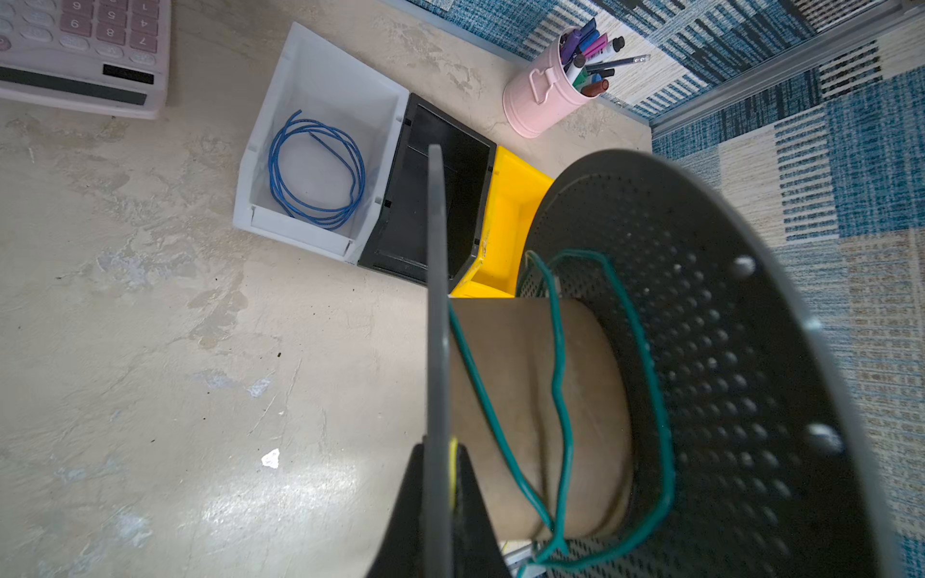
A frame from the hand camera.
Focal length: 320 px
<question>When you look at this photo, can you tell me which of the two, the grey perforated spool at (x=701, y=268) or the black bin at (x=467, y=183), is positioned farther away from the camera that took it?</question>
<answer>The black bin is further away.</answer>
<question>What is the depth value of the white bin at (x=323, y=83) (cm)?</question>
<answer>That's 33.9 cm.</answer>
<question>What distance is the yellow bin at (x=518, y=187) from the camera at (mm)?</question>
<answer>Around 467 mm.</answer>
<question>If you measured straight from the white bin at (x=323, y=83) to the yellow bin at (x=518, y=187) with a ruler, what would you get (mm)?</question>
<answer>Around 275 mm, point to point.</answer>
